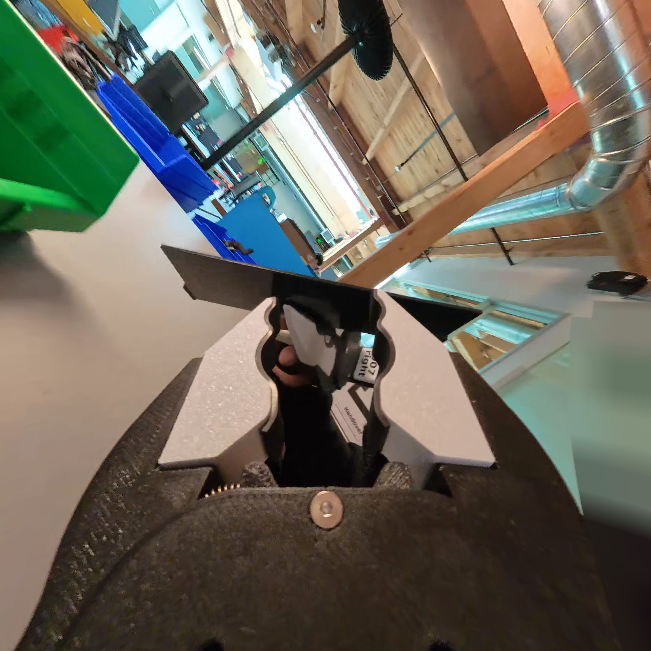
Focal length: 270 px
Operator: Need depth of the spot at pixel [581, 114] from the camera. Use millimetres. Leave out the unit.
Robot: 1617
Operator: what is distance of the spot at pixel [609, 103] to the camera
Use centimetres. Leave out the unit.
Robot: 130.6
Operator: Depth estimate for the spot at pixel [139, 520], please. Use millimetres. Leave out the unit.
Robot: 53
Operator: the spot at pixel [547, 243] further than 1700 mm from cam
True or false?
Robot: true
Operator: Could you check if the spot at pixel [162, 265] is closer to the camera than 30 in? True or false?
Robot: true
